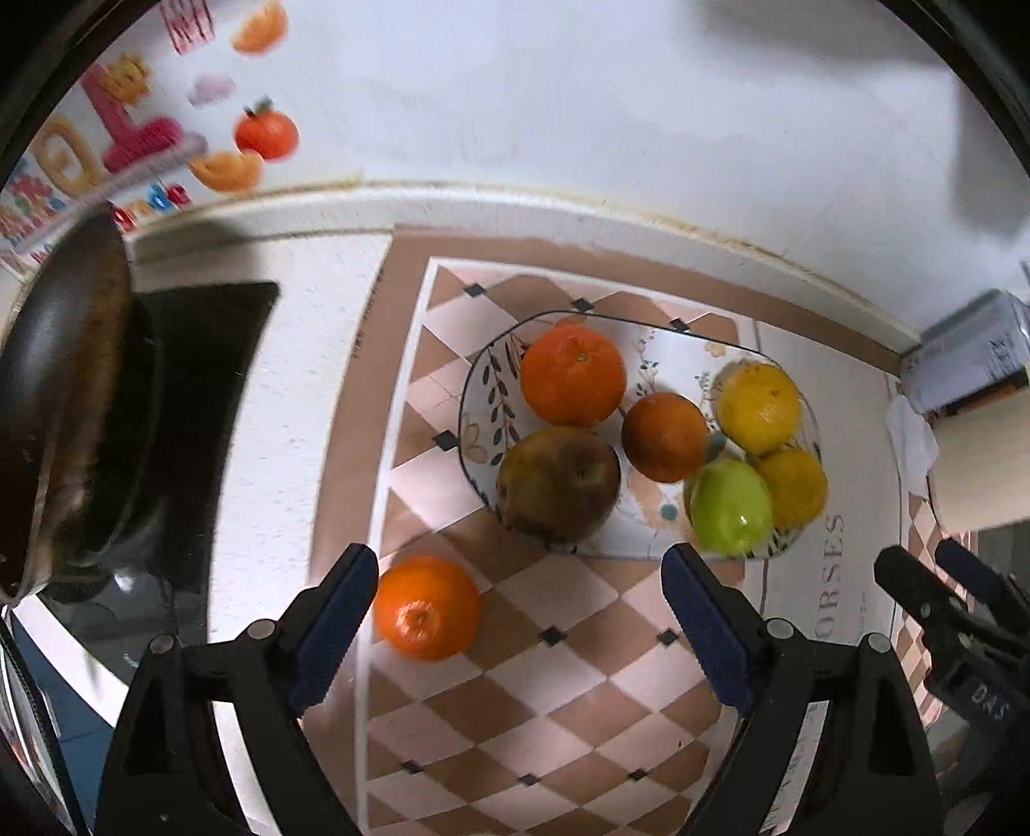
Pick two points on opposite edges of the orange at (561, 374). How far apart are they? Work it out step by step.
Actual span: about 6.2 cm
Opposite edges: (520, 371), (626, 379)
Span in the image = sqrt((626 - 520)^2 + (379 - 371)^2) = 106 px
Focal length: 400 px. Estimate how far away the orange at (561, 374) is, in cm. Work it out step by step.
Distance from the camera = focal length * actual span / span in the image = 400 * 6.2 / 106 = 23.4 cm
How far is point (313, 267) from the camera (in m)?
0.286
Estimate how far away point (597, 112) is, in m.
0.187
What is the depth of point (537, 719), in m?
0.218
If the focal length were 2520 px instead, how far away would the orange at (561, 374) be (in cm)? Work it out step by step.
Distance from the camera = focal length * actual span / span in the image = 2520 * 6.2 / 106 = 147.4 cm
